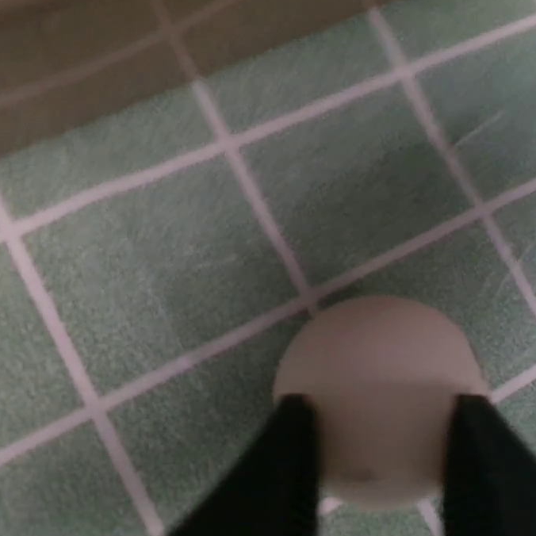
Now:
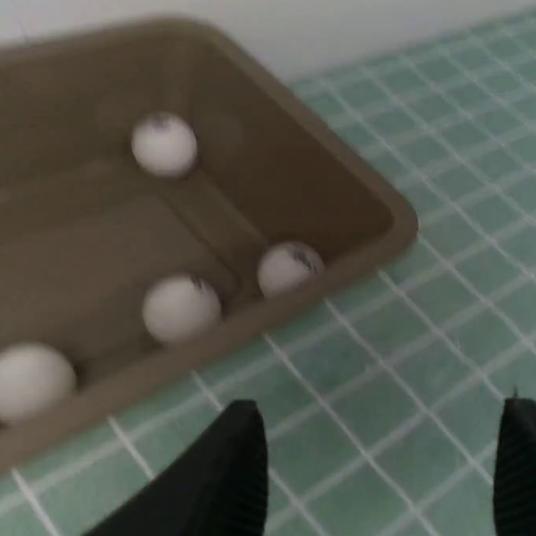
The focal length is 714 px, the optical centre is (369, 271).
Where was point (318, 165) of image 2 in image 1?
out of view
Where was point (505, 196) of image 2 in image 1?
out of view
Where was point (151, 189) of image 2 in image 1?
out of view
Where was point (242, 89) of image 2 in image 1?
out of view
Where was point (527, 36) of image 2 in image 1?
out of view
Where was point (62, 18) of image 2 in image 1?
out of view
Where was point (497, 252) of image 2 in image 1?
out of view
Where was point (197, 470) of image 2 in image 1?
on the gripper
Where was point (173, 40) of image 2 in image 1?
out of view
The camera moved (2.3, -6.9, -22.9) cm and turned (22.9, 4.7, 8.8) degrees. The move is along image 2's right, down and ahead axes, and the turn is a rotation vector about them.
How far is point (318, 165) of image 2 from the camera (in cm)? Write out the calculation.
Same point in image 1: out of view, so can't triangulate
Depth ≈ 43.9 cm
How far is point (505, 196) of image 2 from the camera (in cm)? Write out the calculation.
Same point in image 1: out of view, so can't triangulate
Depth ≈ 62.4 cm
